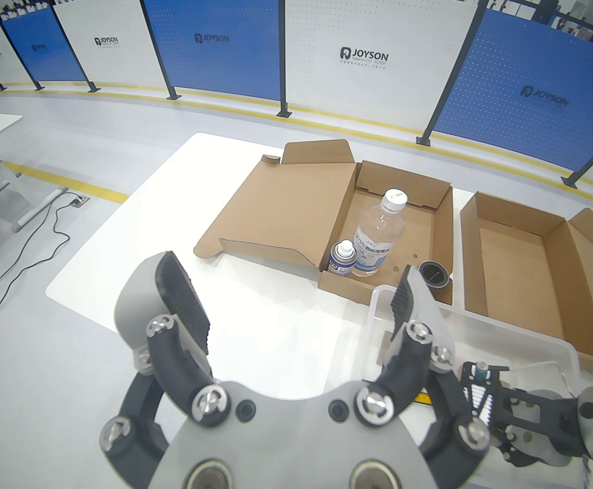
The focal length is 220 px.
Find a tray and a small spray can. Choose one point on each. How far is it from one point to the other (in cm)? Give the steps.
Tray: at (494, 341), depth ~ 32.5 cm
Small spray can: at (343, 258), depth ~ 34.2 cm
Offset in the image plane ~ 26.9 cm
Depth offset = 34.2 - 32.5 = 1.7 cm
Distance = sqrt(offset in the image plane**2 + depth offset**2) = sqrt(26.9**2 + 1.7**2) = 27.0 cm
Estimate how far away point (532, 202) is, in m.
1.669
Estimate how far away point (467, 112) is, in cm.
183.1
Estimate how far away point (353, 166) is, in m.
0.513
